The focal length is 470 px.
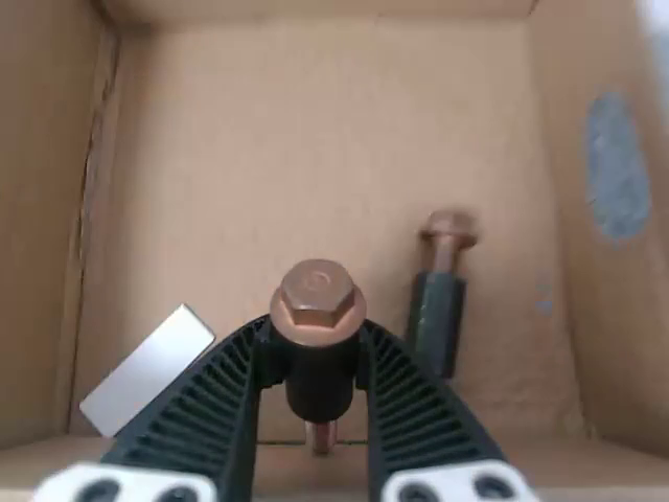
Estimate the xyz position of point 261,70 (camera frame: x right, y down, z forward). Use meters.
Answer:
(-0.037, -0.081, 0.212)

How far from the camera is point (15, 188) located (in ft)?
0.512

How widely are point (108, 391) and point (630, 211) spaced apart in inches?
7.30

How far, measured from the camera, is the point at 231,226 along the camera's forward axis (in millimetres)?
191

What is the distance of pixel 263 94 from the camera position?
209mm

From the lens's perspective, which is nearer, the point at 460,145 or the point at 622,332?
the point at 622,332

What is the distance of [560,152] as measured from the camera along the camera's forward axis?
18.3 centimetres

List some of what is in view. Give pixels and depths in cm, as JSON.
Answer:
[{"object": "white label", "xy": [147, 370], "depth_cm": 17.5}]

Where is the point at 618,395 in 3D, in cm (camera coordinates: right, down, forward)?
(8.7, 4.6, 15.1)

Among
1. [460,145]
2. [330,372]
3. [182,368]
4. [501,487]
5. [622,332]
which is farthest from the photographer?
[460,145]

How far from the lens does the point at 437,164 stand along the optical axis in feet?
0.652

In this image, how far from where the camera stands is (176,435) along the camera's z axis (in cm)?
8.6

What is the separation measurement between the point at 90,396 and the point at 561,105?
0.678ft

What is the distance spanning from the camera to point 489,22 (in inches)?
8.45

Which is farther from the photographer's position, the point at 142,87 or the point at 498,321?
the point at 142,87

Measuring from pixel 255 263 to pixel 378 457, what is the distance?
0.379 feet

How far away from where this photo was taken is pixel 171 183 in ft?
0.646

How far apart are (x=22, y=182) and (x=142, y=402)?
8.6 centimetres
